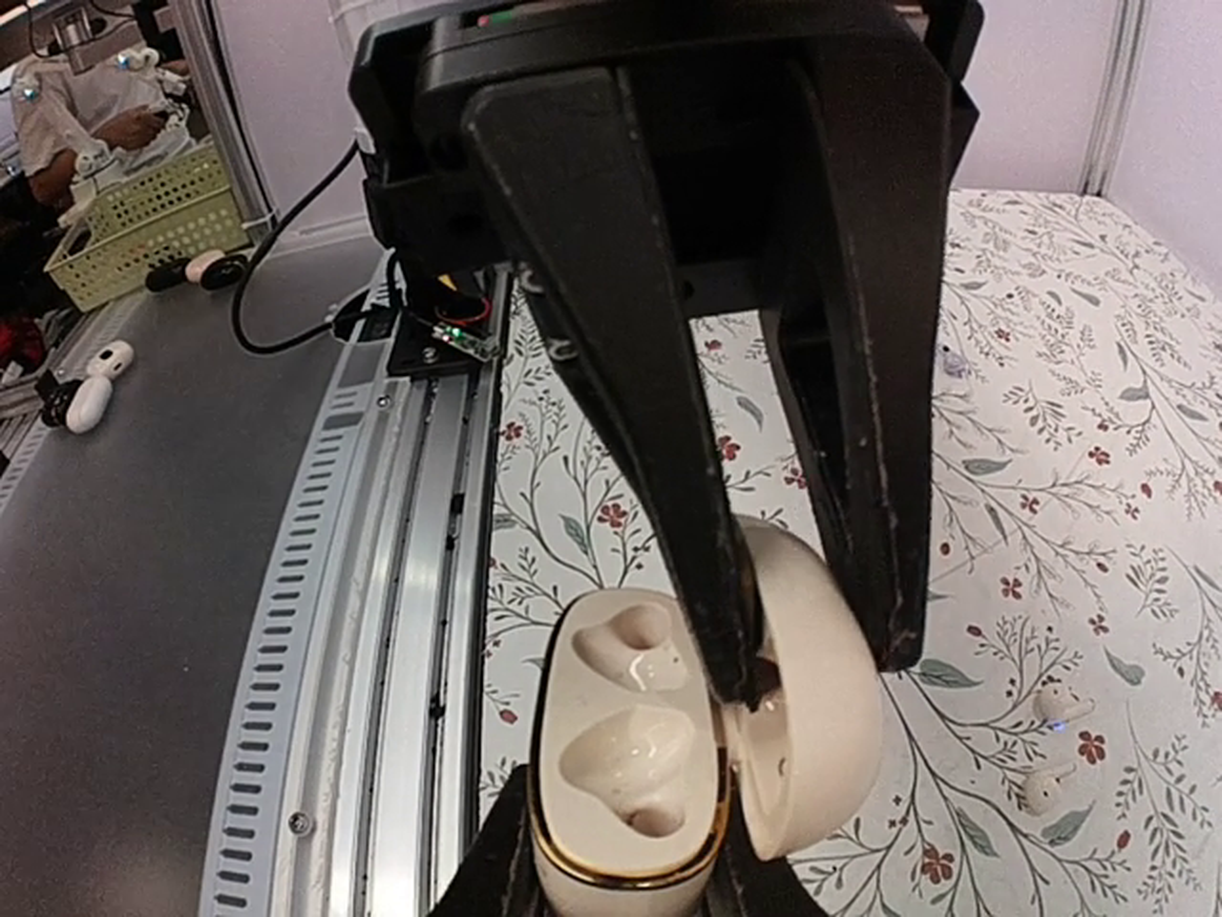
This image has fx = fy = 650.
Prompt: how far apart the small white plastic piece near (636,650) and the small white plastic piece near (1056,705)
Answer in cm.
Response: 26.5 centimetres.

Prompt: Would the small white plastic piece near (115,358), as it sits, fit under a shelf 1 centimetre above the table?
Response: No.

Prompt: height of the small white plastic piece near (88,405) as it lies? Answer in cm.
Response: 2.3 centimetres.

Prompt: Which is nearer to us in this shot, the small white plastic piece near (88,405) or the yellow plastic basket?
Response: The small white plastic piece.

